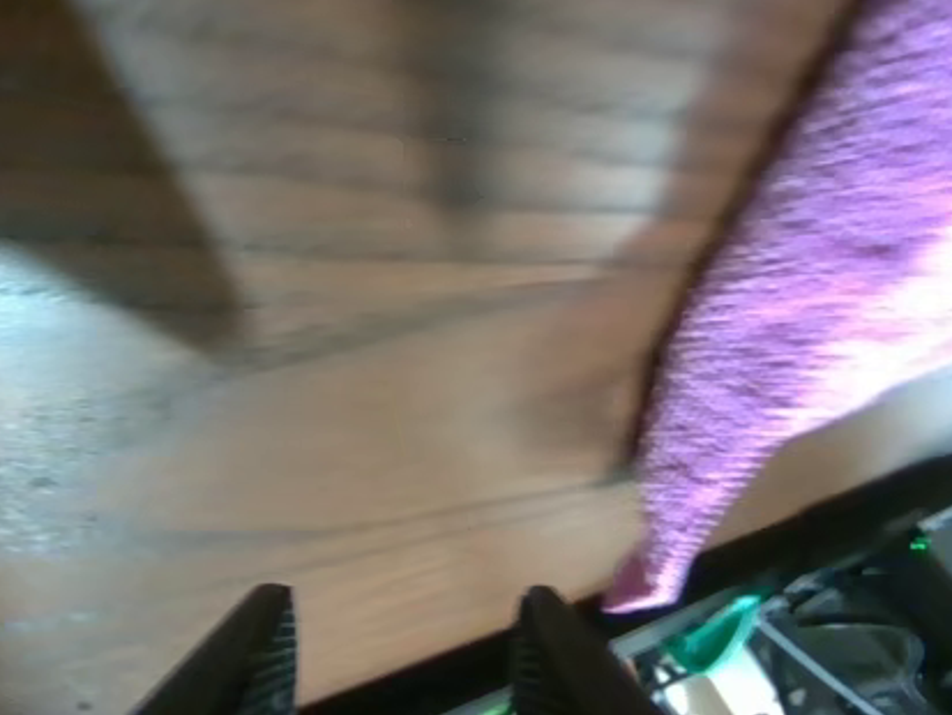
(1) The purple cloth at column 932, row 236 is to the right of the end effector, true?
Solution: Yes
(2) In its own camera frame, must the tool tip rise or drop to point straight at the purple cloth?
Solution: up
